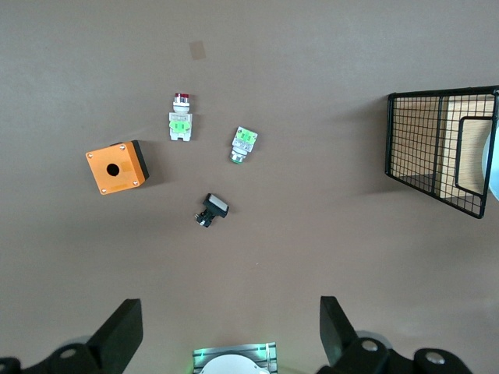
To be in line with the red button at (180, 117), the fingertips should slide 4.6 in to the left.
For the fingertips to be even with the red button at (180, 117), the arm must advance 15.1 in.
